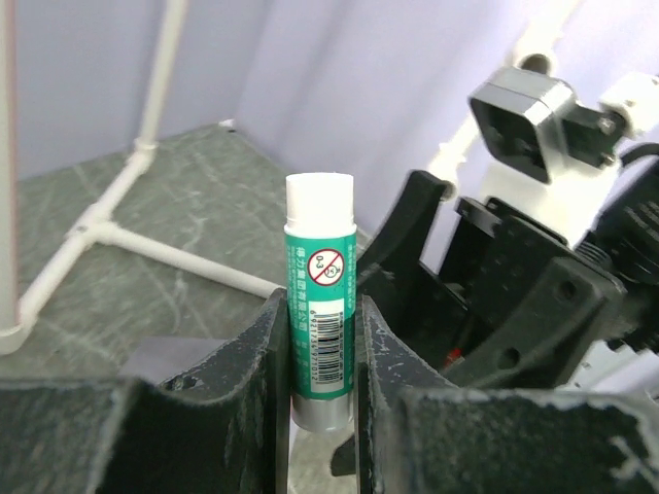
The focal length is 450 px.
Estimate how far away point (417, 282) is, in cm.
24.9
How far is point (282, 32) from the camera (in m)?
0.853
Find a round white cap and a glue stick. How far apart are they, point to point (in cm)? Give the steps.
Round white cap: at (319, 190), depth ≈ 11.9 cm
Glue stick: at (319, 228), depth ≈ 12.0 cm
Difference across the image ≈ 1.0 cm
Depth difference = 12.0 - 11.9 = 0.1 cm
Straight-line distance = √(difference across the image² + depth difference²) = √(1.0² + 0.1²) = 1.0 cm
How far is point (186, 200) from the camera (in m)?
0.749
